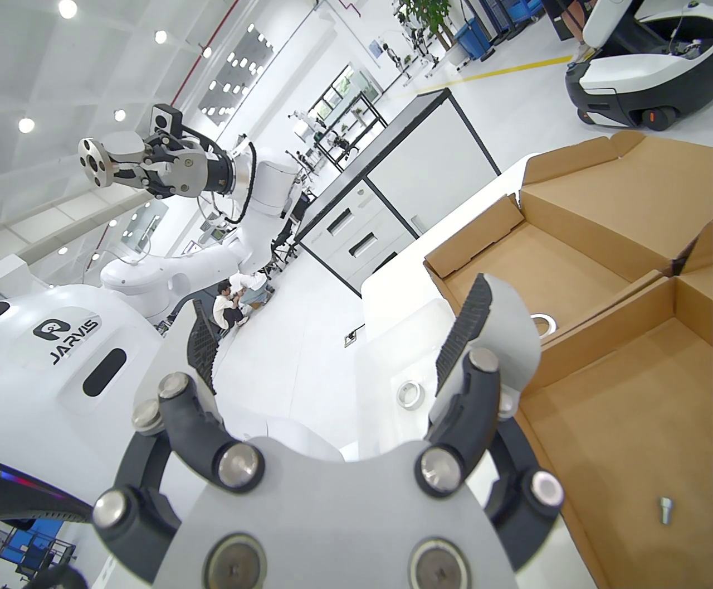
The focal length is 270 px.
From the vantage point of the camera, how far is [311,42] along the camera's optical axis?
16.540 feet

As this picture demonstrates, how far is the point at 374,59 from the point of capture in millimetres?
5071

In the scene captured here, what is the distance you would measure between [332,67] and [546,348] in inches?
261.39

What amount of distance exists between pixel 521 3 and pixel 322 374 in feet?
16.697

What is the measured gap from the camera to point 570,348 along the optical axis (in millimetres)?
292

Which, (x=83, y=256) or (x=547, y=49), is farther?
(x=83, y=256)

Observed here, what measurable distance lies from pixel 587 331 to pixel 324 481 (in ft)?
1.175

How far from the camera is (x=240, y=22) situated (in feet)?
15.389

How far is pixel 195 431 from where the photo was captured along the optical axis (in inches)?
2.53

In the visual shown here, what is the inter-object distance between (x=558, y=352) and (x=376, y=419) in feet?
0.904

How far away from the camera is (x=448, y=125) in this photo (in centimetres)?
84.5

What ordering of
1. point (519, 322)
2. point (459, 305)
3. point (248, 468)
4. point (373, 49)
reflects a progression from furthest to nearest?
point (373, 49), point (459, 305), point (519, 322), point (248, 468)

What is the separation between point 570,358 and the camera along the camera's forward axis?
0.300 metres

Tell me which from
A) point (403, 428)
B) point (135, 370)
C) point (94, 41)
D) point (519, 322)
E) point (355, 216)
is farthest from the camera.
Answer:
point (94, 41)

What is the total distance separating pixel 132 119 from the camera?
4.746m

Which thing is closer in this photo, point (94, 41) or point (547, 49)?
point (547, 49)

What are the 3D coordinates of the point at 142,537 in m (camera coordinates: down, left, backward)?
(0.052, 0.040, -0.050)

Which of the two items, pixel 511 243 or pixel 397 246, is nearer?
pixel 511 243

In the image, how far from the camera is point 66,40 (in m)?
2.915

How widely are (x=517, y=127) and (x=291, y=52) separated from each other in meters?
5.080

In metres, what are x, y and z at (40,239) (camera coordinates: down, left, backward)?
(-0.654, 4.433, -3.767)

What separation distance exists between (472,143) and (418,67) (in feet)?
17.422

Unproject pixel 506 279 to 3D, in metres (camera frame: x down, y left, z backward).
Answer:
(-0.008, -0.299, -0.472)
